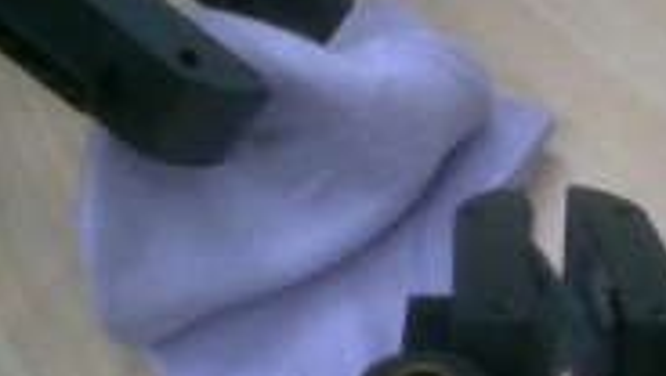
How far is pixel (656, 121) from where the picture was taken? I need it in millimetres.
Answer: It's 164 millimetres away.
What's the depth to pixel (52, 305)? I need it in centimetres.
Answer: Its depth is about 18.9 centimetres.
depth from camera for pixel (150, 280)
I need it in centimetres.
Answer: 15.4 centimetres, roughly.
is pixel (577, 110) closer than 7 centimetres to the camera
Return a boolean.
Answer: False
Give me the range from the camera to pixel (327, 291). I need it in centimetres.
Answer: I'd say 15.8 centimetres.
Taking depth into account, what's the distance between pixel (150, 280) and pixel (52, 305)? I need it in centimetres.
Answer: Around 4.6 centimetres, point to point.
